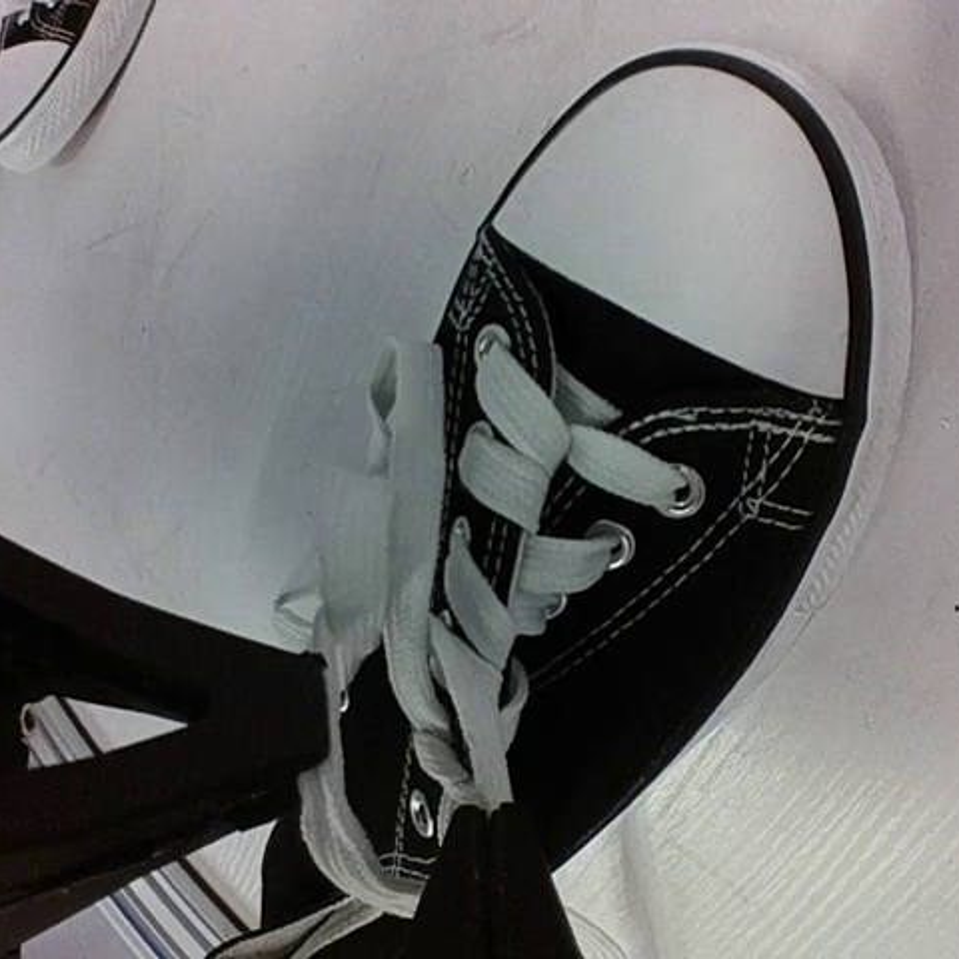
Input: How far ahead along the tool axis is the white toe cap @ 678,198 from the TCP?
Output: approx. 47mm
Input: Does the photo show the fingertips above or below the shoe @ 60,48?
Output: below
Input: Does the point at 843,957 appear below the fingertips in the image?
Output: yes
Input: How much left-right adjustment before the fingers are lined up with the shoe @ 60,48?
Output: left: 185mm
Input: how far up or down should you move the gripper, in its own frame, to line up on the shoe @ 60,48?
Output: up: 157mm
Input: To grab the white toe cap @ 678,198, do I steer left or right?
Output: right
